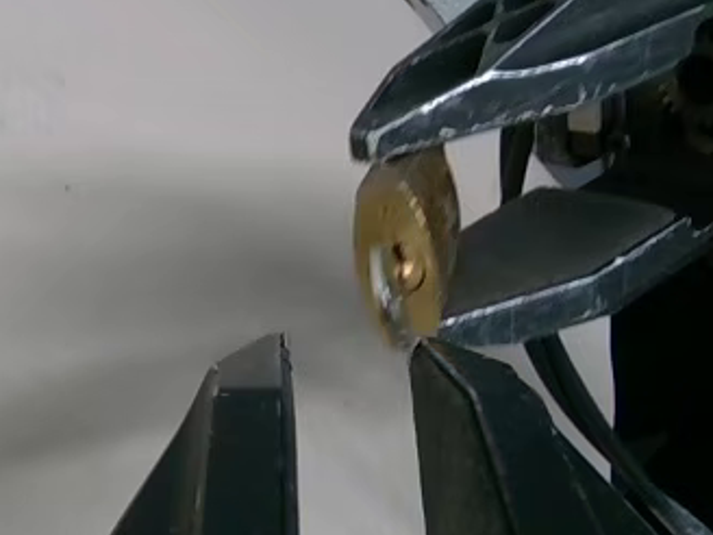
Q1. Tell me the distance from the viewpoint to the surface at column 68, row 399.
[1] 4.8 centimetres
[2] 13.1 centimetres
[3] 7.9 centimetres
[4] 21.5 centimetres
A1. 4

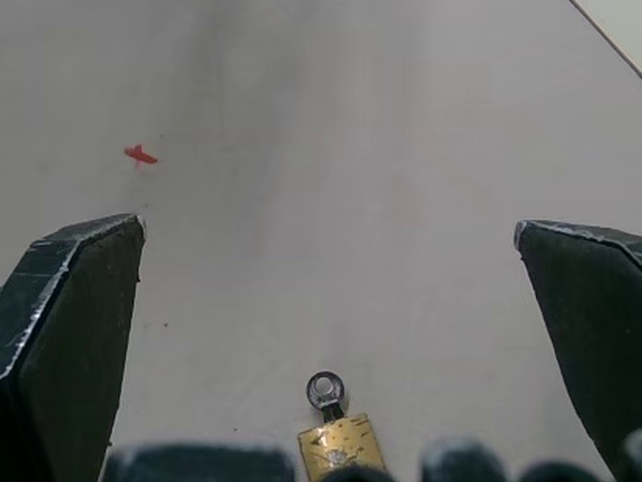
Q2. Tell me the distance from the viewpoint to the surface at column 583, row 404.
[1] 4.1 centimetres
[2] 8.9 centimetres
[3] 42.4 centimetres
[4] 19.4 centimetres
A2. 2

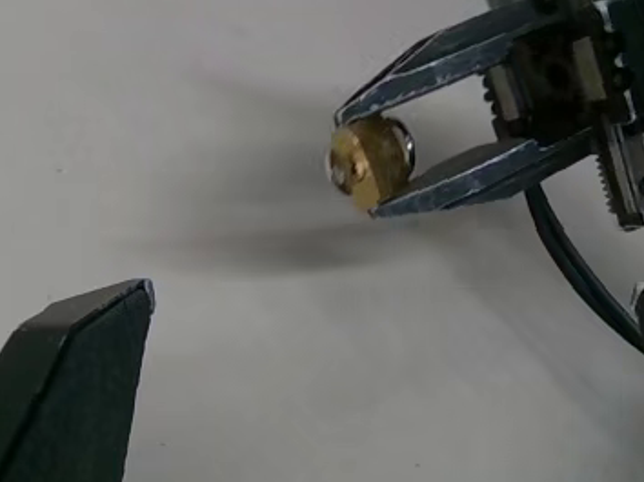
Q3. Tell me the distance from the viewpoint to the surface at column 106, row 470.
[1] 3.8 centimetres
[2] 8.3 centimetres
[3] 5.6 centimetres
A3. 2

